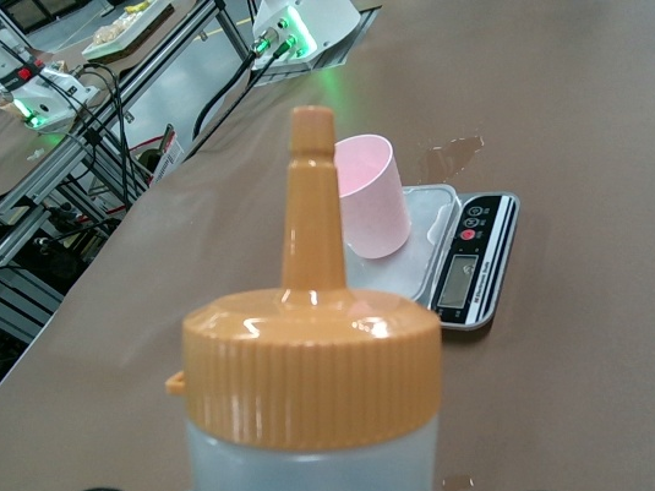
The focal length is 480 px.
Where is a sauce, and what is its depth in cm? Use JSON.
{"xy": [311, 429], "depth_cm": 7.1}
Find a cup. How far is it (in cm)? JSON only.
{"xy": [374, 196], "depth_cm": 35.4}
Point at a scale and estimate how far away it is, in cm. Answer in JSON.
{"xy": [456, 251], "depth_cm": 40.8}
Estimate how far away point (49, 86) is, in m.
1.267
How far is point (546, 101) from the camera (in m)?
0.514
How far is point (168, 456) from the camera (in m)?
0.427
